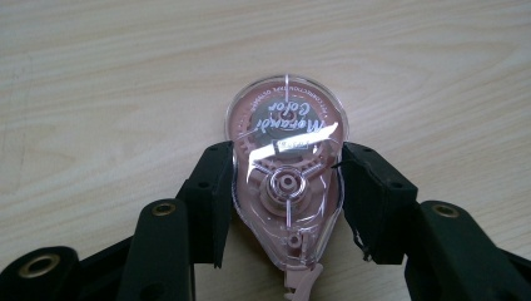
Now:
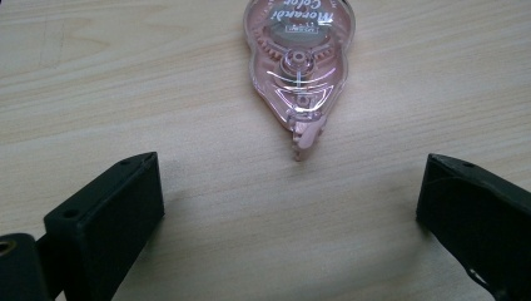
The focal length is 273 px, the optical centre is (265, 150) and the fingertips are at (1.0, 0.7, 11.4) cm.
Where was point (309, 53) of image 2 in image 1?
[299, 174]
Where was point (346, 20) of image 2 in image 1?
[338, 127]
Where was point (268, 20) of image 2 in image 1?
[252, 131]
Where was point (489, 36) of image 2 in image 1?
[481, 130]
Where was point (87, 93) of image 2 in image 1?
[49, 227]
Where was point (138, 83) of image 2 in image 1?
[107, 211]
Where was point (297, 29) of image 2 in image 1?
[284, 144]
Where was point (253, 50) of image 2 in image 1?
[237, 168]
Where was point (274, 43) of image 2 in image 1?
[260, 160]
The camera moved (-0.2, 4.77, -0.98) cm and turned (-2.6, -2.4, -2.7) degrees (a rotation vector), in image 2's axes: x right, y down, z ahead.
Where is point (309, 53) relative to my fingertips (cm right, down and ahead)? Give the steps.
Match in image 1: (299, 174)
Lens distortion: small
Without the rotation = (299, 174) rotated by (2.6, 2.4, 2.7) degrees = (310, 164)
Disparity in y = 164 - 53 = 111 px
Pixels from centre = 164 - 150 = 14 px
Depth = (focal length * move down - pixels from centre * move ahead) / disparity = (273 * 4.77 - 14 * (-0.98)) / 111 = (1302.21 - (-13.72)) / 111 = 1315.93 / 111 = 11.9 cm
Right of the camera = (x - centre x) * depth / focal length = (309 - 265) * 11.9 / 273 = 1.9 cm
Down from the camera = (y - centre y) * depth / focal length = (53 - 150) * 11.9 / 273 = -4.2 cm
From the fingertips = (right, down, depth) - fingertips = (1.9, -4.2, 11.9) - (1.0, 0.7, 11.4) = (0.9, -4.9, 0.5) cm
Is that point where the fingertips would close? no
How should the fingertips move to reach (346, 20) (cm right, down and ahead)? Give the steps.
Match in image 1: (338, 127)
Lens distortion: small
Without the rotation = (338, 127) rotated by (2.6, 2.4, 2.7) degrees = (352, 118)
Disparity in y = 118 - 20 = 98 px
Pixels from centre = 118 - 150 = -32 px
Depth = (focal length * move down - pixels from centre * move ahead) / disparity = (273 * 4.77 - (-32) * (-0.98)) / 98 = (1302.21 - 31.36) / 98 = 1270.85 / 98 = 13.0 cm
Right of the camera = (x - centre x) * depth / focal length = (346 - 265) * 13.0 / 273 = 3.9 cm
Down from the camera = (y - centre y) * depth / focal length = (20 - 150) * 13.0 / 273 = -6.2 cm
From the fingertips = (right, down, depth) - fingertips = (3.9, -6.2, 13.0) - (1.0, 0.7, 11.4) = (2.9, -6.9, 1.6) cm
Is that point where the fingertips would close? no
